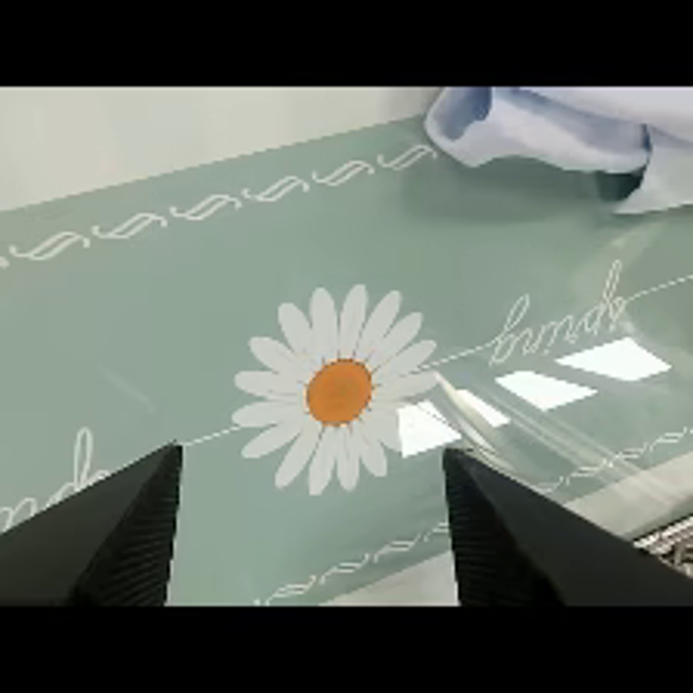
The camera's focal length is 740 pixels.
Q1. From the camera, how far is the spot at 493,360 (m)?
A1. Roughly 0.430 m

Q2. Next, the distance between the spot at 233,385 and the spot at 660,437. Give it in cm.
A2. Roughly 30.5 cm

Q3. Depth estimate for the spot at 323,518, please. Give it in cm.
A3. Roughly 42.0 cm

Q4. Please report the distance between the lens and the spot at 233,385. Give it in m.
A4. Roughly 0.375 m

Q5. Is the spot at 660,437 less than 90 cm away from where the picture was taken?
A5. Yes

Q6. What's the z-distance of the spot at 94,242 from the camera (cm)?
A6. Roughly 32.8 cm

